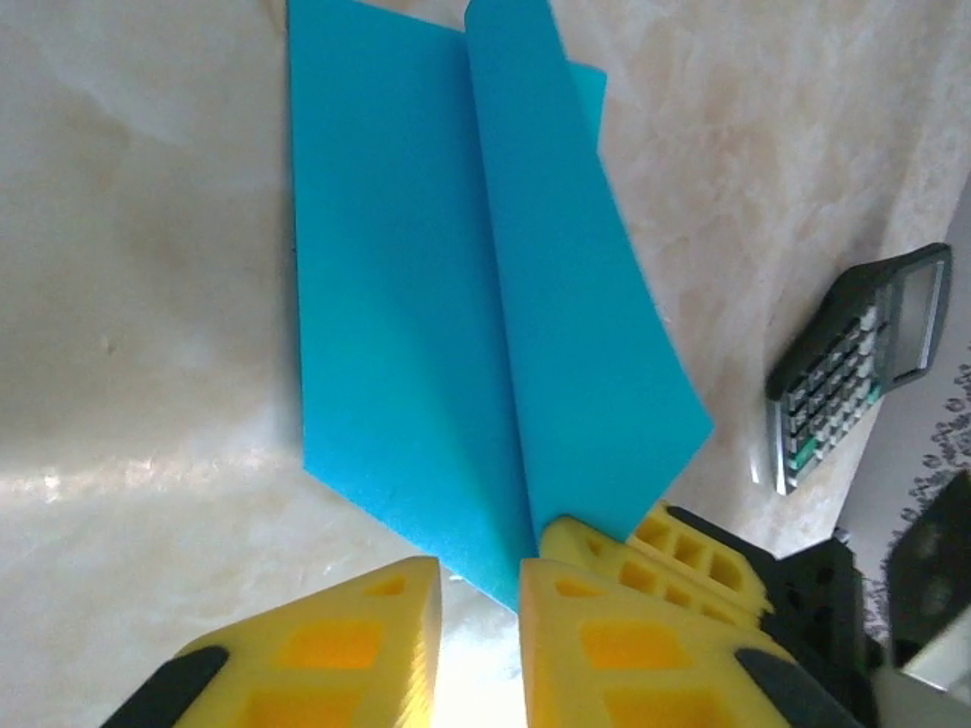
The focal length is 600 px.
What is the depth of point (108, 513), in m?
0.117
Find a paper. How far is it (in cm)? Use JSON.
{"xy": [416, 387], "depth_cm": 15.6}
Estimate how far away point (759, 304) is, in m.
0.294
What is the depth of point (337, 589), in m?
0.079
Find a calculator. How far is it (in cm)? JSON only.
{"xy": [868, 342], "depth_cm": 35.8}
